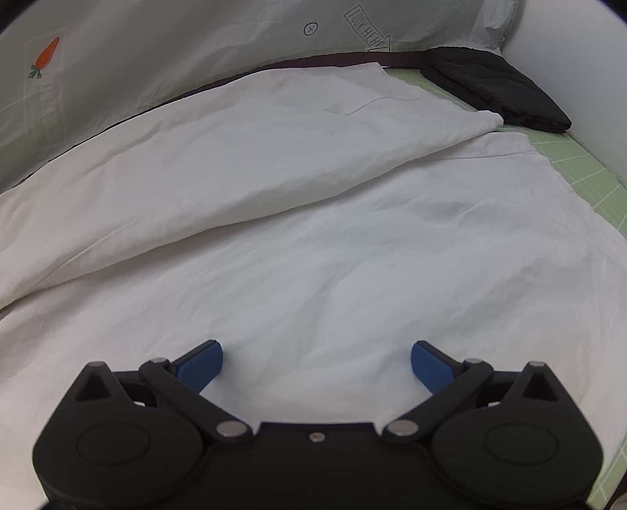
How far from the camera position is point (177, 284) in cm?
16.9

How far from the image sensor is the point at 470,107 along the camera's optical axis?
381 millimetres

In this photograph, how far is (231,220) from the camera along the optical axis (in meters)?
0.186

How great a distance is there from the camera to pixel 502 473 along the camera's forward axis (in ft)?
0.120

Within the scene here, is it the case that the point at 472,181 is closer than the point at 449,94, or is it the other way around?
the point at 472,181

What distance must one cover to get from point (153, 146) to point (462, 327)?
0.352 meters

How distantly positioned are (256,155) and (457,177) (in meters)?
0.189

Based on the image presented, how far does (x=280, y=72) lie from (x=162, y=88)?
186 mm

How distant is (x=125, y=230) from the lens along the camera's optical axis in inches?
6.30

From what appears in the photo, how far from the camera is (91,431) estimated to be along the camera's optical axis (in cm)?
4.3

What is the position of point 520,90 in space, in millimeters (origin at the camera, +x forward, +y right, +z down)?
(369, 372, -338)

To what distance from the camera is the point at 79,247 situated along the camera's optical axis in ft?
0.485

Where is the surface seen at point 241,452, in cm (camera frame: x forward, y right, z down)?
(4.8, -1.5, 3.5)

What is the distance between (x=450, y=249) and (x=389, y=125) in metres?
0.190

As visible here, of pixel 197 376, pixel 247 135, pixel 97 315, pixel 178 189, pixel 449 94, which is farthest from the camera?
pixel 449 94

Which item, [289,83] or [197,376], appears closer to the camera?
[197,376]

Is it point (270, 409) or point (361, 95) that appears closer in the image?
point (270, 409)

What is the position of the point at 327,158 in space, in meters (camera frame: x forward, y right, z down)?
(0.213, 0.005, -0.087)

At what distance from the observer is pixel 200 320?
0.156 meters

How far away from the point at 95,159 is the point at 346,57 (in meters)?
0.441

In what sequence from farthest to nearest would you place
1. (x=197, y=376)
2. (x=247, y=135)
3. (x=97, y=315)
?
(x=247, y=135)
(x=97, y=315)
(x=197, y=376)

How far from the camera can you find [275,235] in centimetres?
19.2

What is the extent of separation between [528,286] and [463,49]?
1.832ft
